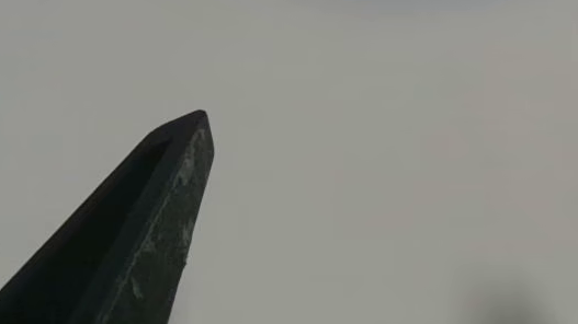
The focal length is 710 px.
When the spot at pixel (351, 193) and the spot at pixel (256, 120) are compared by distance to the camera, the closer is the spot at pixel (351, 193).
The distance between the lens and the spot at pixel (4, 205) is 27.0 cm.
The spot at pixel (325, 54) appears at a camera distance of 28.9 cm.
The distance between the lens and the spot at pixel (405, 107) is 25.5 cm.
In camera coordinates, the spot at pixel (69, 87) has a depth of 31.3 cm.
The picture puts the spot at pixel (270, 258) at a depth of 22.3 cm.
